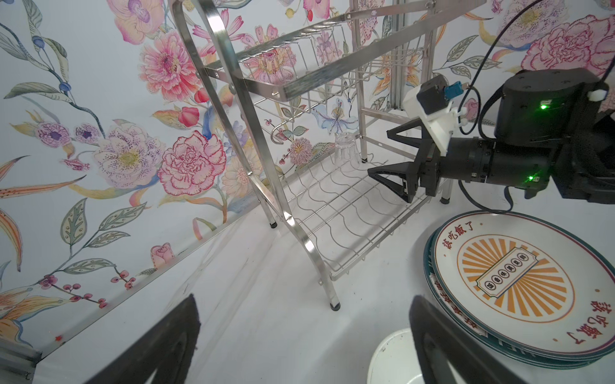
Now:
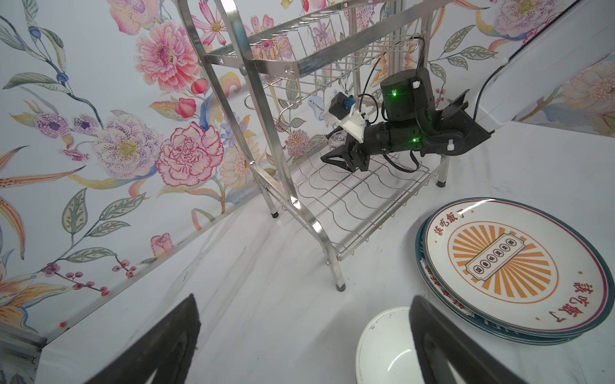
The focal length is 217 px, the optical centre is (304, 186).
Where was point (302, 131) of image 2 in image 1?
[305, 139]
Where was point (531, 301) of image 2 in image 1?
[547, 320]
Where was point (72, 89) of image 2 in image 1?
[75, 98]
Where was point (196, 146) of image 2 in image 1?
[199, 155]
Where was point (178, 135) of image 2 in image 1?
[181, 144]
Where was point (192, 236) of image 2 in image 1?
[193, 245]
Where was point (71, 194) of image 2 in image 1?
[71, 204]
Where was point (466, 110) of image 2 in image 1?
moved
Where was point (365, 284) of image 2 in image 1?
[372, 300]
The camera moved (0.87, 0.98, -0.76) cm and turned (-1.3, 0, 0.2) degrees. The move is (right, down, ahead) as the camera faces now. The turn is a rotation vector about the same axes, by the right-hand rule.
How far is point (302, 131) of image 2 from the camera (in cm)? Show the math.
Match in image 1: (305, 139)
Lens distortion: small
Without the rotation = (305, 139) rotated by (1.3, 0, -0.2) degrees = (305, 134)
Parallax in x = 305 − 302 = 3 px, too small to triangulate
Estimated depth ≈ 69.7 cm
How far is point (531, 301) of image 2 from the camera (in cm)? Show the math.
Match in image 1: (547, 320)
Lens distortion: small, but non-square pixels can throw off triangulation
Estimated depth ≈ 27.7 cm
